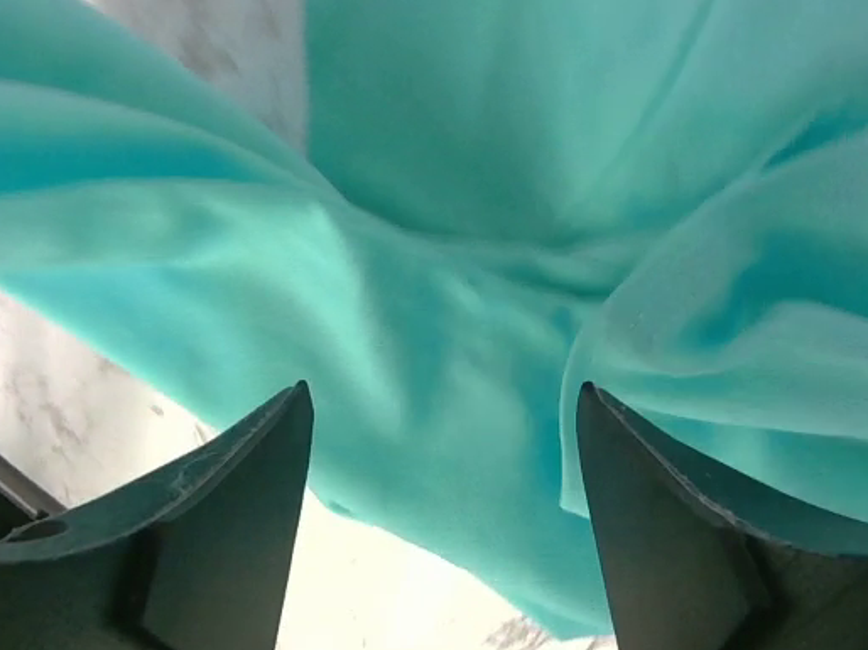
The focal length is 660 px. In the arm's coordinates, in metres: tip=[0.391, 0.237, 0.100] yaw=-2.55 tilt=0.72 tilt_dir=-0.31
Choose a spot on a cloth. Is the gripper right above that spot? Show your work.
Cloth: at (662, 162)
Spot straight below the gripper: (531, 332)
Error right in the image ~ 0.027 m
Error up in the image ~ 0.048 m
Image right, in the arm's axes = (cos(yaw), sin(yaw)) = (cos(-2.55), sin(-2.55)) = (-0.830, -0.558)
Image up, in the arm's axes = (-sin(yaw), cos(yaw)) = (0.558, -0.830)
Move = error right * image right + error up * image up = 0.027 * (-0.830, -0.558) + 0.048 * (0.558, -0.830) = (0.004, -0.055) m
Target = tip + move = (0.391, 0.237) + (0.004, -0.055) = (0.395, 0.182) m
Distance to move = sqrt(0.004**2 + (-0.055)**2) = 0.055 m
Lined up (within 0.02 m)? 0.055 >= 0.02, so no
